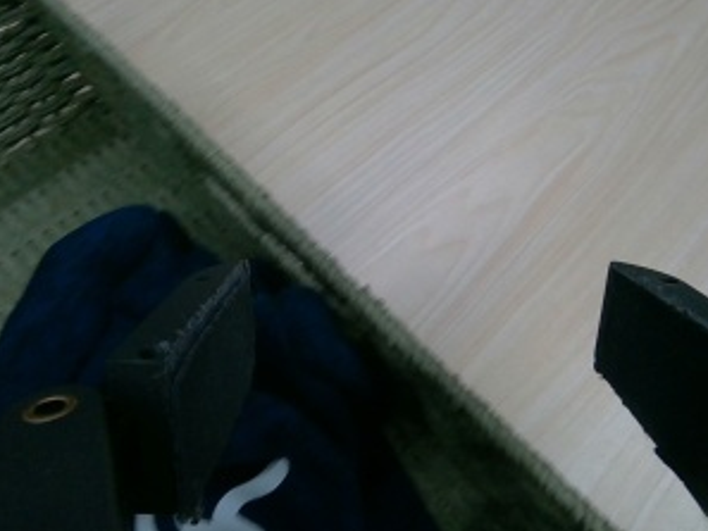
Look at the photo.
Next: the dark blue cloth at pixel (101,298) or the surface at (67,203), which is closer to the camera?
The dark blue cloth at pixel (101,298).
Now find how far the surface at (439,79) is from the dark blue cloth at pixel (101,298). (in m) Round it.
About 0.27 m.
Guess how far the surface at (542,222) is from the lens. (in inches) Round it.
About 12 in.
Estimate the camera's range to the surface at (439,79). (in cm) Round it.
About 35 cm.
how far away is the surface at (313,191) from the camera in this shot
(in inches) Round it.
About 12 in.
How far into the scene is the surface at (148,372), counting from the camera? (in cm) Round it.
About 7 cm.
